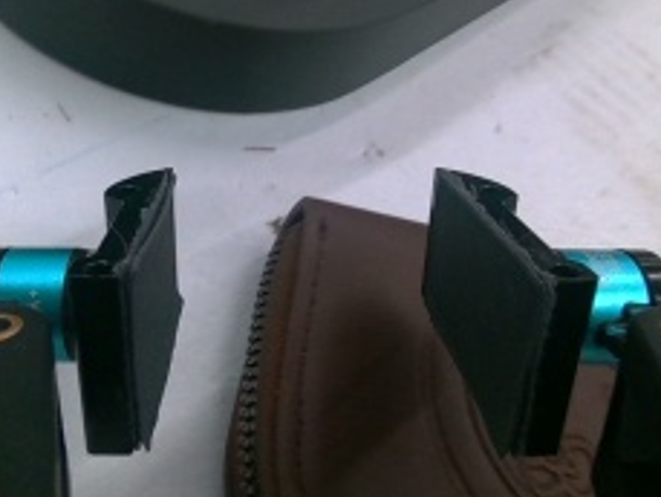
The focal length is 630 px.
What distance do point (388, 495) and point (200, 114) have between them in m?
0.099

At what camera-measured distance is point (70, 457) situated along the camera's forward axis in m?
0.108

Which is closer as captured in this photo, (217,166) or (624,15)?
(217,166)

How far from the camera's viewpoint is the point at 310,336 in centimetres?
10.8

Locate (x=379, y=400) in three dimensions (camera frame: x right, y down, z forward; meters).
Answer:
(0.008, 0.025, 0.107)

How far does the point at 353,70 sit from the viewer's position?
6.55 inches

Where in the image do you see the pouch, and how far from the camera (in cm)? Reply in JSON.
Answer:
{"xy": [359, 431], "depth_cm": 10.3}

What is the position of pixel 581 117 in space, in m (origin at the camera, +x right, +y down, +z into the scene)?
(0.082, -0.044, 0.216)

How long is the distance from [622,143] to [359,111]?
9.6cm

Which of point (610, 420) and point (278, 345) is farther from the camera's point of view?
point (278, 345)

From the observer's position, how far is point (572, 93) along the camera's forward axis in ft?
0.725

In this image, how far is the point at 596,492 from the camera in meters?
0.081

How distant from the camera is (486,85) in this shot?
205mm

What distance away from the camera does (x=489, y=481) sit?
108 mm

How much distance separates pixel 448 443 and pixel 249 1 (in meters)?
0.135

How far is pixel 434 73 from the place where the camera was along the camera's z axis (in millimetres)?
198

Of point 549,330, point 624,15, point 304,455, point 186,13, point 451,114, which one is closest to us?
point 549,330

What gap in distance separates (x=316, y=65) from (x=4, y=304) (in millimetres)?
104
